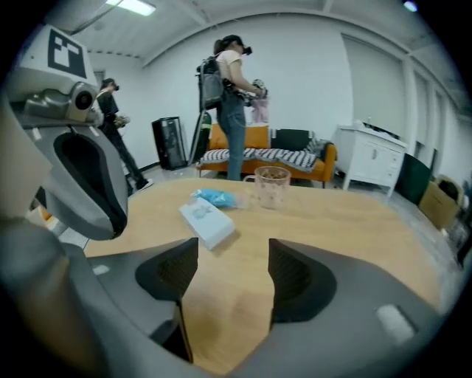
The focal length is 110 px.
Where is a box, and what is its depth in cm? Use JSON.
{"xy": [208, 219], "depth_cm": 21.0}
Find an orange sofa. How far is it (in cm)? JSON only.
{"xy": [318, 173], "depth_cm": 97.6}
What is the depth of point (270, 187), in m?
0.252
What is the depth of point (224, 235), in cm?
20.4
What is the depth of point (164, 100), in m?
1.854
